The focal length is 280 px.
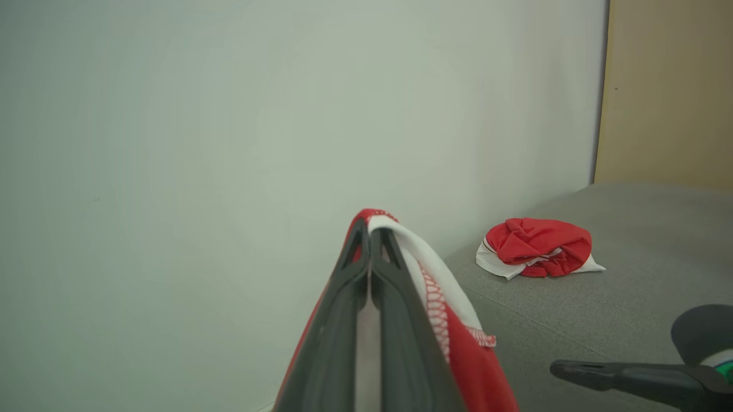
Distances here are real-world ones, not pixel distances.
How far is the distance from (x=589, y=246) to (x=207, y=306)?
0.74 metres

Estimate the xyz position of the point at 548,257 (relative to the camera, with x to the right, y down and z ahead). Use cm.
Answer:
(35.6, 7.5, 54.0)

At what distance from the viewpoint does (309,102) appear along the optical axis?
1.821 ft

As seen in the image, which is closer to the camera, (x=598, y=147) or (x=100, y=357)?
(x=100, y=357)

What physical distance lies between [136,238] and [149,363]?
0.24 m

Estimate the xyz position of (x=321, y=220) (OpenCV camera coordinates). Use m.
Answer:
(-0.105, 0.002, 0.623)

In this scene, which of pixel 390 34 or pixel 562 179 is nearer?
pixel 390 34

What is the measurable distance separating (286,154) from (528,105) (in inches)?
35.13

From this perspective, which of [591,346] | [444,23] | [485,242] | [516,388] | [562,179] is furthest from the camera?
[562,179]

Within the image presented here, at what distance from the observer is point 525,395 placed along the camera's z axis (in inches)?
18.73

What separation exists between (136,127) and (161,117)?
40 mm

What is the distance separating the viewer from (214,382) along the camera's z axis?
55.8 cm

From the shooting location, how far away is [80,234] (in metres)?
0.40

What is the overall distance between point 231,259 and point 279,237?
0.10m

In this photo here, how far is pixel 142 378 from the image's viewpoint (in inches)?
19.00

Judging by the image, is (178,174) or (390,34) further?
(390,34)

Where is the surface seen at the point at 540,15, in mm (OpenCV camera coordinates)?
(589, -700, 907)

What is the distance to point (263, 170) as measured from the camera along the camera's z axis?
535mm

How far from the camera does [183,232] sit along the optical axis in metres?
0.48

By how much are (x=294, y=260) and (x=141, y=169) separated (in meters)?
0.32

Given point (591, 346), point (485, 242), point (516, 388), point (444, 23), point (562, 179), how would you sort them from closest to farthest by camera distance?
1. point (591, 346)
2. point (516, 388)
3. point (485, 242)
4. point (444, 23)
5. point (562, 179)

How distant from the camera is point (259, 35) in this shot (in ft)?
1.57

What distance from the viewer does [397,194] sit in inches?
28.70
